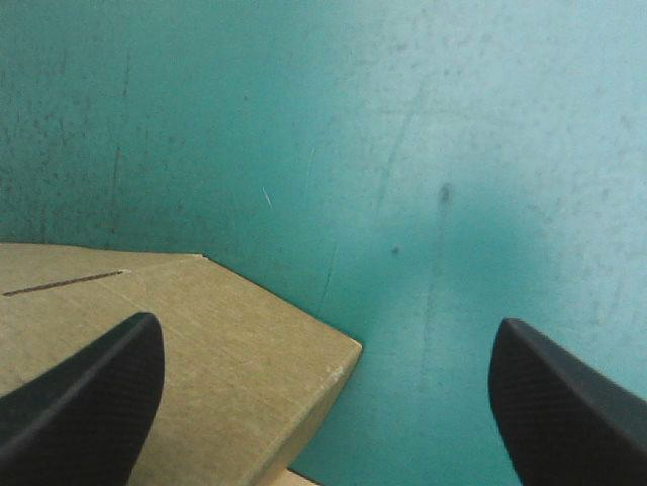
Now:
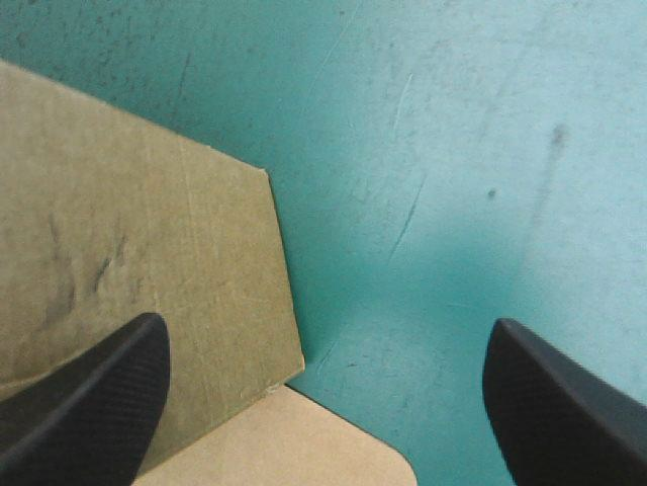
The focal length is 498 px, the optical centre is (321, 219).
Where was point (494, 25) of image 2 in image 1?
[378, 99]
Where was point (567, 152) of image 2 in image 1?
[455, 207]
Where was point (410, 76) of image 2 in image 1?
[313, 150]
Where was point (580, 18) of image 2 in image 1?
[451, 85]
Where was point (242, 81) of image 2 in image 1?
[167, 167]
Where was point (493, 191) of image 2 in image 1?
[397, 248]
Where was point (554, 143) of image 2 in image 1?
[443, 200]
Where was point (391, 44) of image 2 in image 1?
[292, 122]
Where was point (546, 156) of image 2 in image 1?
[438, 213]
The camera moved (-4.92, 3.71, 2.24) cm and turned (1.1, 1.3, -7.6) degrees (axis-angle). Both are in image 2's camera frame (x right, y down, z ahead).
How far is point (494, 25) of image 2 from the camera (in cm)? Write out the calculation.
Match in image 1: (378, 99)
Lens distortion: small
Without the rotation = (378, 99) rotated by (-1.1, -1.3, 7.6) degrees = (381, 117)
Shift in x = 381 - 494 = -113 px
Pixels from centre = 381 - 321 = 60 px
Depth = (focal length * move right - pixels from centre * move ahead) / shift = (498 * (-4.92) - 60 * 2.24) / (-113) = (-2450.16 - 134.4) / (-113) = -2584.56 / (-113) = 22.9 cm
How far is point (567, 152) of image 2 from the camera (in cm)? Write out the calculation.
Match in image 1: (455, 207)
Lens distortion: small
Without the rotation = (455, 207) rotated by (-1.1, -1.3, 7.6) degrees = (443, 234)
Shift in x = 443 - 567 = -124 px
Pixels from centre = 443 - 321 = 122 px
Depth = (focal length * move right - pixels from centre * move ahead) / shift = (498 * (-4.92) - 122 * 2.24) / (-124) = (-2450.16 - 273.28) / (-124) = -2723.44 / (-124) = 22.0 cm
